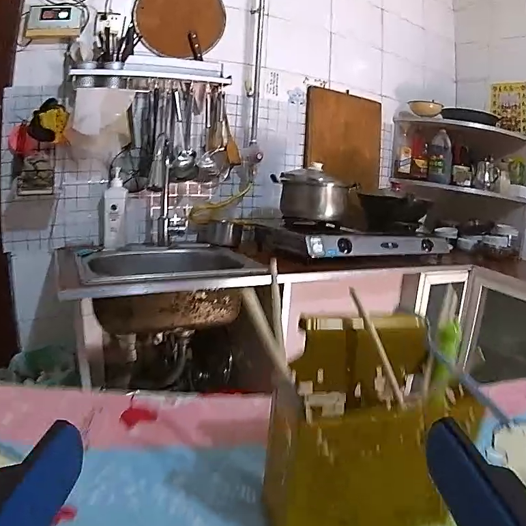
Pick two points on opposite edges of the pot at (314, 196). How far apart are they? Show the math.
Actual size: about 18.1 cm
Edges: (310, 220), (315, 168)
Apparent size = sqrt((315 - 310)^2 + (220 - 168)^2) = 52 px
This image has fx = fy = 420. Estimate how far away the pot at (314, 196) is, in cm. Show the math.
Depth = focal length * actual size / apparent size = 420 * 18.1 / 52 = 146.2 cm
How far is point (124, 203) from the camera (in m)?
1.408
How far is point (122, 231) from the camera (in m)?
1.444
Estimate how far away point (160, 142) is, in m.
1.372
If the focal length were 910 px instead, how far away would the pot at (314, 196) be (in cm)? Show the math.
Depth = focal length * actual size / apparent size = 910 * 18.1 / 52 = 316.8 cm
